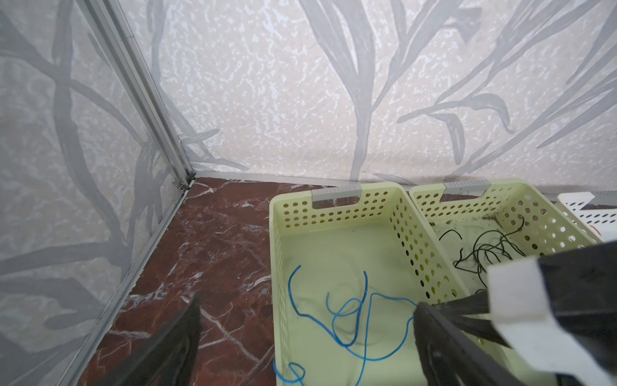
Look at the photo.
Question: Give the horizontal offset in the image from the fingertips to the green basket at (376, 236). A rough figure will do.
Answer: 12cm to the right

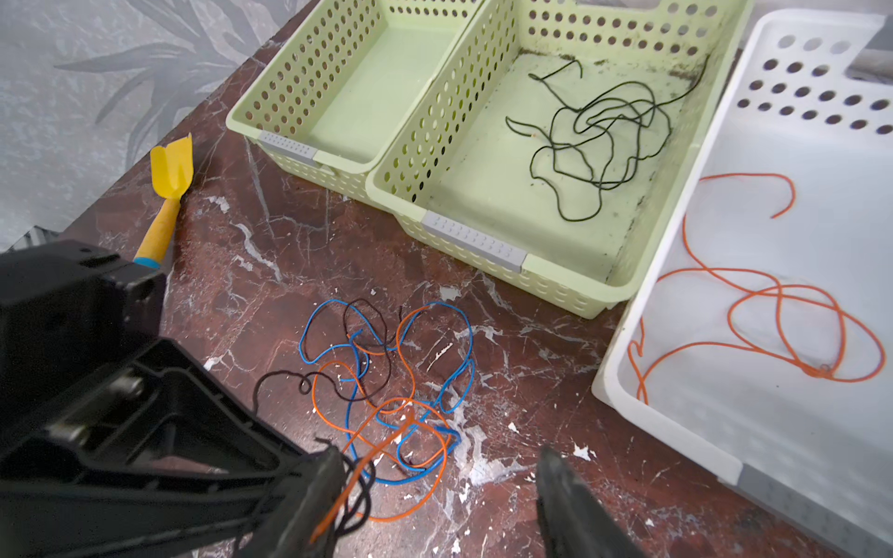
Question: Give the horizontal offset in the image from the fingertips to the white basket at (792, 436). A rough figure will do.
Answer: 23cm to the right

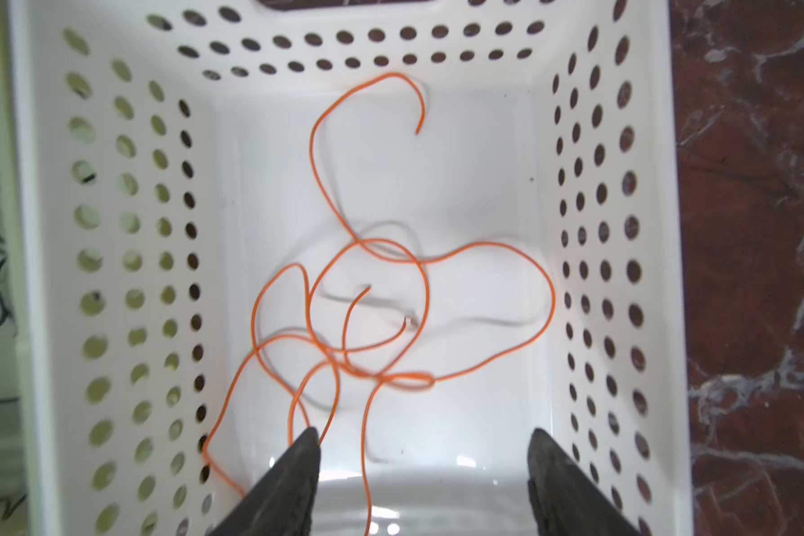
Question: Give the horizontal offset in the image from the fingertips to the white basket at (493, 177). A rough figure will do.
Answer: 4cm to the right

